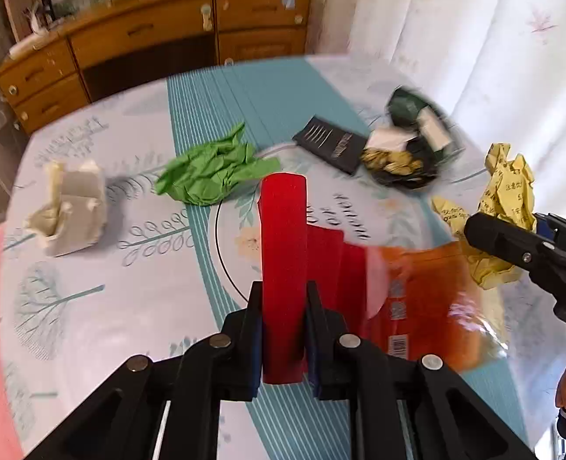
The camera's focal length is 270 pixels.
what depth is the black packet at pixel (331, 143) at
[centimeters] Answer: Approx. 27.0 cm
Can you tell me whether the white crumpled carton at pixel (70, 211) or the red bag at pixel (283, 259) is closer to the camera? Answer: The red bag
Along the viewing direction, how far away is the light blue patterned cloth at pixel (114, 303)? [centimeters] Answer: Approx. 17.9 cm
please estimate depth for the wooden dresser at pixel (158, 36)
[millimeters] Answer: Approx. 625 mm
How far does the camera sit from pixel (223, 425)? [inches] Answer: Approx. 5.7 in
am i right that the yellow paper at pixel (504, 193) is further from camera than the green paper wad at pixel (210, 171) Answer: No
